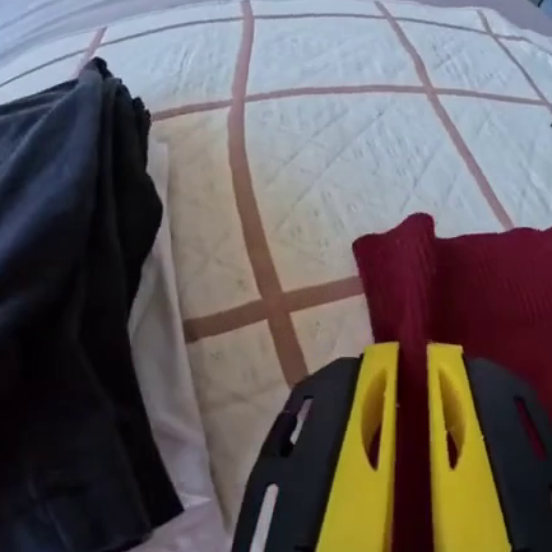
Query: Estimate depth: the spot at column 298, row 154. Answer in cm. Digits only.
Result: 24.4
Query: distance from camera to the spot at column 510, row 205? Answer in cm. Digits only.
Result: 22.9
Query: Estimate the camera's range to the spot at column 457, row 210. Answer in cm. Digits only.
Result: 22.3
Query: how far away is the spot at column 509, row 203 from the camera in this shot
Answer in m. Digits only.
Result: 0.230
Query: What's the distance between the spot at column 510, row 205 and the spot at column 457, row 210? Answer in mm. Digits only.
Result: 52
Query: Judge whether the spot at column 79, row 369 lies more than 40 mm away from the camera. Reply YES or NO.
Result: YES
